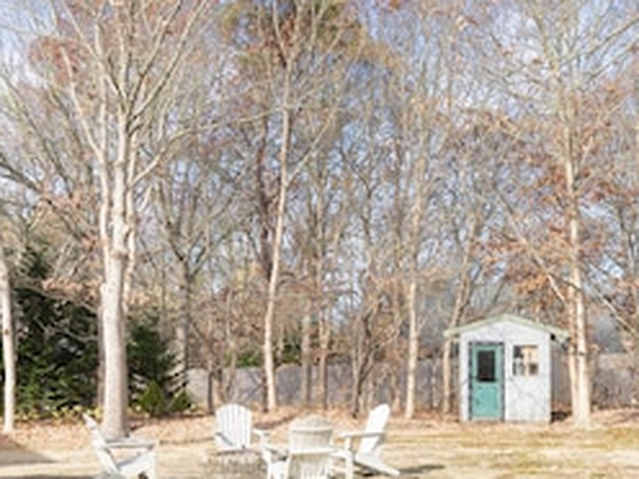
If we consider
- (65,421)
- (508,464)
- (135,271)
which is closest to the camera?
(508,464)

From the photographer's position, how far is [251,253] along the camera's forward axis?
26692mm

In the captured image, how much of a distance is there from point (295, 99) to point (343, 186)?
3848mm

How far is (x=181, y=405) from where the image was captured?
2247 centimetres

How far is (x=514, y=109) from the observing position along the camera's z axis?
2298 centimetres

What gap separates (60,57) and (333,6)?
773 cm

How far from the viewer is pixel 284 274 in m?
24.4

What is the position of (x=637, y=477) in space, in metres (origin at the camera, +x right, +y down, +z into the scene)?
(3.94, 2.93, 10.65)

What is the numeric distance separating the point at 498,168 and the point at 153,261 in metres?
9.67

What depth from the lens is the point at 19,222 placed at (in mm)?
20191

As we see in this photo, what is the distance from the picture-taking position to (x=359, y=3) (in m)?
23.1

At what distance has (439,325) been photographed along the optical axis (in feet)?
96.9

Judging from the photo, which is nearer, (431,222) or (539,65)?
(539,65)

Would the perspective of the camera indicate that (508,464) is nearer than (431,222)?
Yes

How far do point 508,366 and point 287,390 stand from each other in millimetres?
8754

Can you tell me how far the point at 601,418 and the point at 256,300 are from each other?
978cm

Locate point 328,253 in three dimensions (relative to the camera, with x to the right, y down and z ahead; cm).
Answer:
(28, 44, 2503)

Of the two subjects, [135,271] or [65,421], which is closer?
[65,421]

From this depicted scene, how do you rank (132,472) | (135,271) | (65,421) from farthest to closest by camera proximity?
(135,271), (65,421), (132,472)

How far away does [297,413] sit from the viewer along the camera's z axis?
21725 mm

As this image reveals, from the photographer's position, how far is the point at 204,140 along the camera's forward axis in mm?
23330

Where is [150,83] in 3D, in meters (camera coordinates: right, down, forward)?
(-3.03, -2.76, 17.17)

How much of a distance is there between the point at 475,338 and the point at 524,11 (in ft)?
25.5
